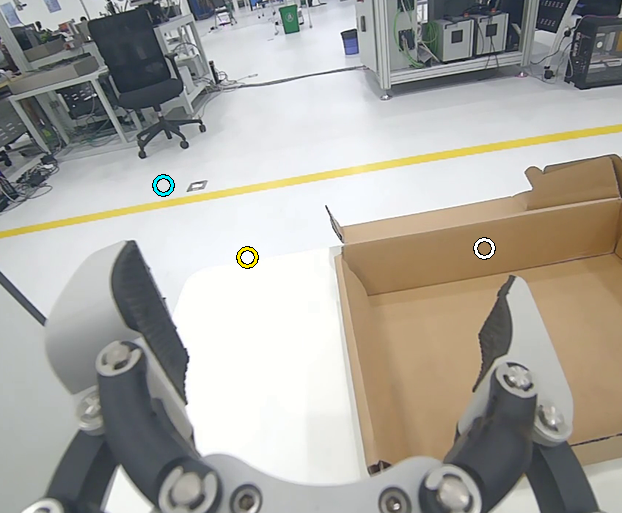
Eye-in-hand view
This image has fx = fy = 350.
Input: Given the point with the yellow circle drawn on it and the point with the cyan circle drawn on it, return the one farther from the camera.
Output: The point with the cyan circle drawn on it.
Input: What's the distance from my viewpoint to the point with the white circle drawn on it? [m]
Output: 0.38 metres.
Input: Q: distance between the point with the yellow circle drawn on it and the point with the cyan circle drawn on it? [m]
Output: 1.18 metres.
